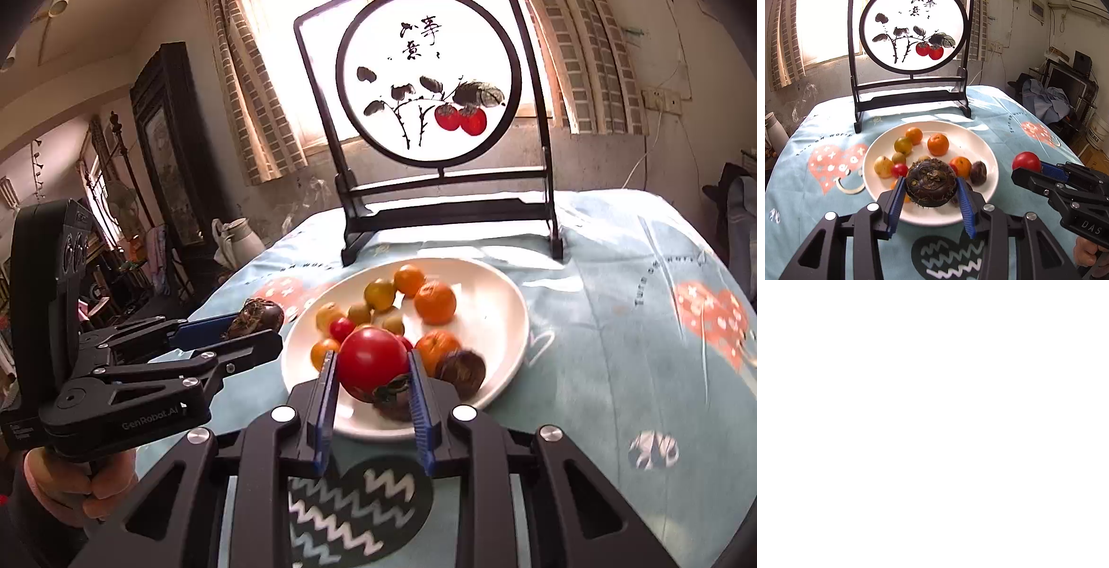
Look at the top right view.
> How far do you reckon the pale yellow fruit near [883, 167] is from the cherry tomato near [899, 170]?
~31 millimetres
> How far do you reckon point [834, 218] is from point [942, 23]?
~448 millimetres
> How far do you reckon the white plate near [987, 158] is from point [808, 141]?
~463 millimetres
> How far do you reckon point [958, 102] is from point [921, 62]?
~197 millimetres
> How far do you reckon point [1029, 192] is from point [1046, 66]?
~1532 millimetres
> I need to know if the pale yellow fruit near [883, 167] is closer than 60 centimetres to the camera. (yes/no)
yes
